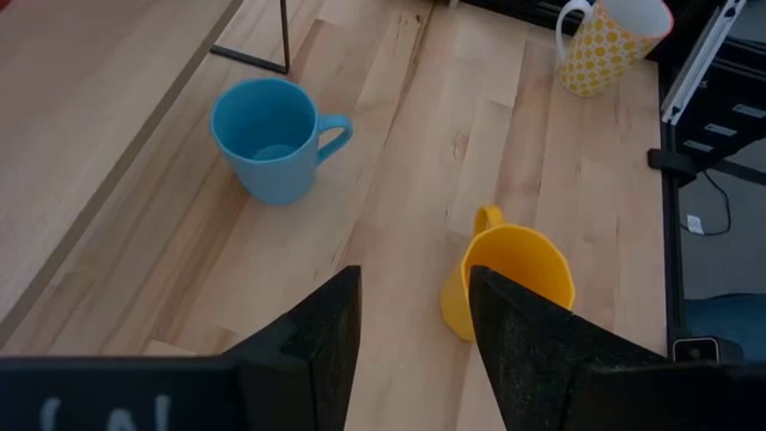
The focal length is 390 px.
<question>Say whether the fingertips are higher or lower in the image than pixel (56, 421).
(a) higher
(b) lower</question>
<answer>(a) higher</answer>
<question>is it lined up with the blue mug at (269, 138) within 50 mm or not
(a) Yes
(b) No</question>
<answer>(b) No</answer>
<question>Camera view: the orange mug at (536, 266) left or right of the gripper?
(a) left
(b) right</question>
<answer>(b) right</answer>
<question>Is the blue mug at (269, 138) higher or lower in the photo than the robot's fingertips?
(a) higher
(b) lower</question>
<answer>(a) higher</answer>
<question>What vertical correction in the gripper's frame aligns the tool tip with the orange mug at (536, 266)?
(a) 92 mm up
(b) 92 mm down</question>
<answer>(b) 92 mm down</answer>
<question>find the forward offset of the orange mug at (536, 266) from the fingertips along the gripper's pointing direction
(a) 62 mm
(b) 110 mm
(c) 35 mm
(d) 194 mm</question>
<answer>(d) 194 mm</answer>
